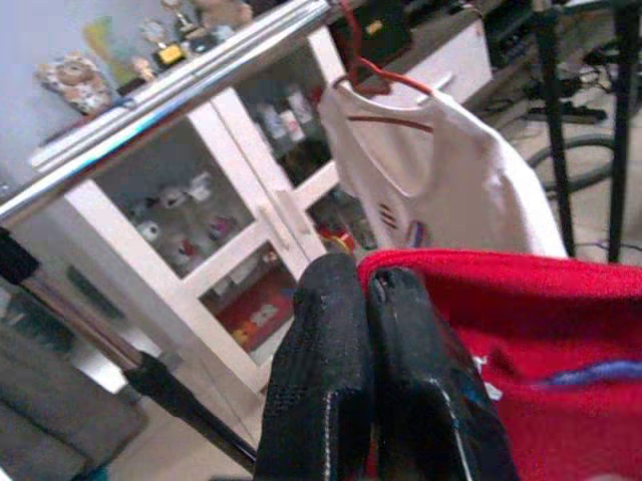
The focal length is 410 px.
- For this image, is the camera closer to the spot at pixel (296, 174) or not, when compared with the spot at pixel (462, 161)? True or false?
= false
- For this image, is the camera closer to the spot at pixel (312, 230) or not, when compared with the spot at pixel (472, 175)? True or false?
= false
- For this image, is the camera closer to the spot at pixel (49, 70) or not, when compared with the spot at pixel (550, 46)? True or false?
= false
